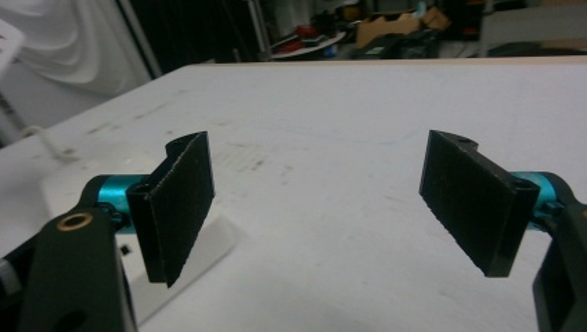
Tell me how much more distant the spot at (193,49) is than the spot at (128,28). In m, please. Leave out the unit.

0.276

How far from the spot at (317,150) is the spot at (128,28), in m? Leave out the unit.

1.810

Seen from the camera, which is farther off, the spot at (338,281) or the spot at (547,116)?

spot at (547,116)

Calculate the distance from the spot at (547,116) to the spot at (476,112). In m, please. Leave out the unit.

0.051

